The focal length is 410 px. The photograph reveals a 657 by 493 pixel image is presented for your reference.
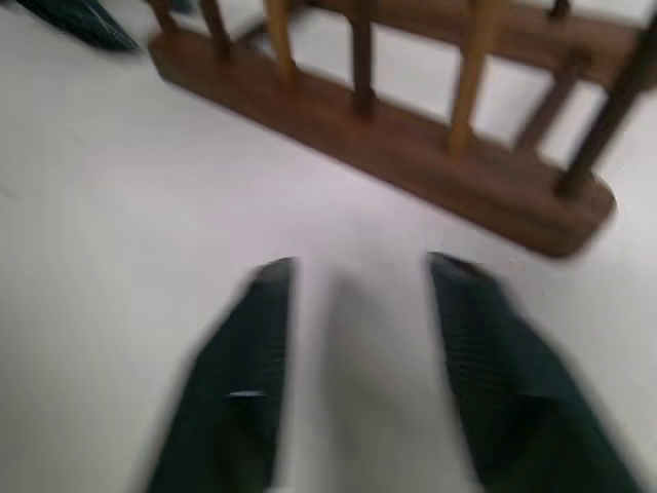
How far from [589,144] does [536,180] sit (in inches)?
1.07

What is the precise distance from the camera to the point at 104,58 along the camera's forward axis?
24.3cm

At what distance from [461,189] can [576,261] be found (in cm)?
4.6

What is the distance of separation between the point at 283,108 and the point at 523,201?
0.10 meters

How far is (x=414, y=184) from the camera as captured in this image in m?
0.15

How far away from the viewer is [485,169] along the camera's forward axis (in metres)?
0.13

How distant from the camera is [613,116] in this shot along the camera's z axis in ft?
0.31

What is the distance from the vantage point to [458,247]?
0.14m

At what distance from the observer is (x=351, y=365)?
0.377ft

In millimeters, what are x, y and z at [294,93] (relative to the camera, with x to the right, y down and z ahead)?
(-13, -64, 169)

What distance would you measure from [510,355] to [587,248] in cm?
9.0

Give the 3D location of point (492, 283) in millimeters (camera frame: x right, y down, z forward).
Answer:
(33, 7, 78)

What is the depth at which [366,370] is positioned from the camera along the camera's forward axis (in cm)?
11.3

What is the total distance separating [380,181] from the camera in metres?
0.17

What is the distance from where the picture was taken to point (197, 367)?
6.5 cm

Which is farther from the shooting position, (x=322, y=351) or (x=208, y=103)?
(x=208, y=103)

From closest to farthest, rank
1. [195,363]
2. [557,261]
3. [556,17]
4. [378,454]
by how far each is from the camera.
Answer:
[195,363], [378,454], [557,261], [556,17]

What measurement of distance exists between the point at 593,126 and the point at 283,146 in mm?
120

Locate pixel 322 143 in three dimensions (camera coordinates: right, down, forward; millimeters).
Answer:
(0, -44, 171)

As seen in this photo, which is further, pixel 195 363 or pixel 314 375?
pixel 314 375

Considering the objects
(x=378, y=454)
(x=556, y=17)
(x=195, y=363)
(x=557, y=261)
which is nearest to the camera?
(x=195, y=363)

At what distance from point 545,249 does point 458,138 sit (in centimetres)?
4.7

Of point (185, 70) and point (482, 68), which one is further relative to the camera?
point (185, 70)
